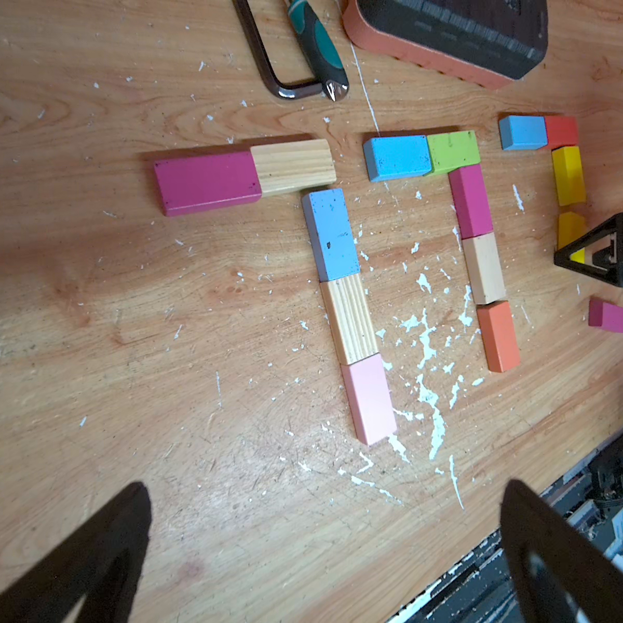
The arm's lateral step to align the jaws with the blue block located at (335, 254) is 8 millimetres right.
The fingertips will meet the magenta block located at (203, 183) after a gripper-frame move of 74 millimetres left, 52 millimetres up and 159 millimetres forward.
Along where the gripper points, the separation between its tips and the blue block located at (335, 254) is 179 millimetres.
